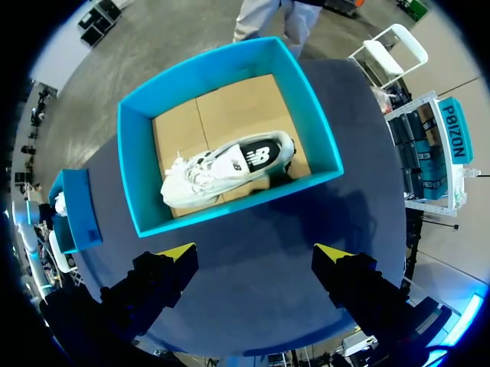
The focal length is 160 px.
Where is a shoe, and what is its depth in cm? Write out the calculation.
Location: (194, 181)
Endpoints: (221, 147), (233, 188)
Size in pixels = sqrt((233 - 221)^2 + (188 - 147)^2) = 43 px
Physical size ≈ 7.5 cm
Depth = focal length * physical size / size in pixels = 160 * 7.5 / 43 = 27.9 cm
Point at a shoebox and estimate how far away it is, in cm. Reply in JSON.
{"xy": [196, 82], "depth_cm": 29.5}
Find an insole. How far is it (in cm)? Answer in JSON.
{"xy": [261, 153], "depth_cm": 31.3}
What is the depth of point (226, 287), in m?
0.374
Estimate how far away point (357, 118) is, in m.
0.353
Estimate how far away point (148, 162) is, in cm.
31.8
